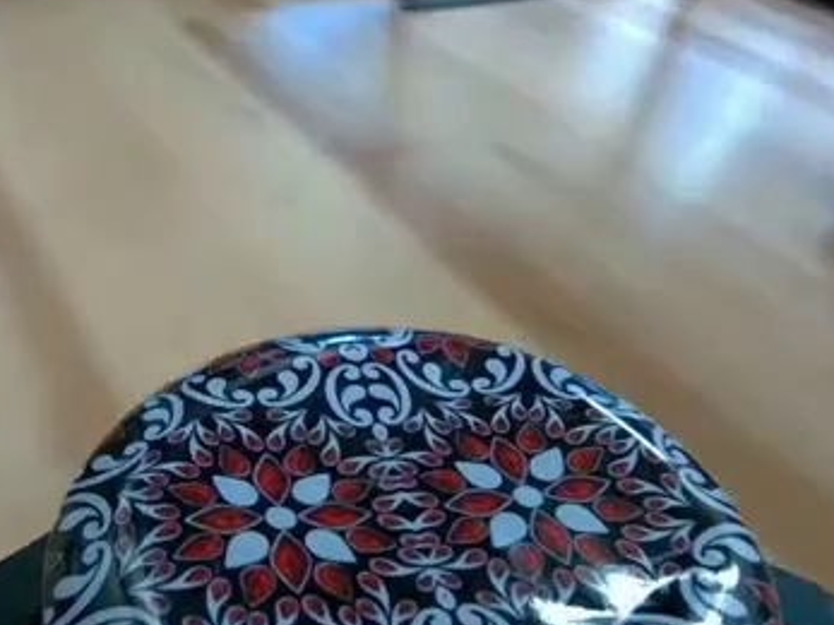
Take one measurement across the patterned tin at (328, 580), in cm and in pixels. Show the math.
True size ≈ 6.3 cm
Edge pixels: (44, 580), (767, 580)
Size in pixels = 767 − 44 = 723 px
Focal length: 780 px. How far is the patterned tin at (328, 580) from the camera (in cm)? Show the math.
Distance = focal length × true size / size in pixels = 780 × 6.3 / 723 = 6.8 cm
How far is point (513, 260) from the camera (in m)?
0.210
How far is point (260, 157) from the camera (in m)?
0.239
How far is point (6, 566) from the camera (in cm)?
8.1
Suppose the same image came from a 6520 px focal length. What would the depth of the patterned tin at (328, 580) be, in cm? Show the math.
Distance = focal length × true size / size in pixels = 6520 × 6.3 / 723 = 56.8 cm
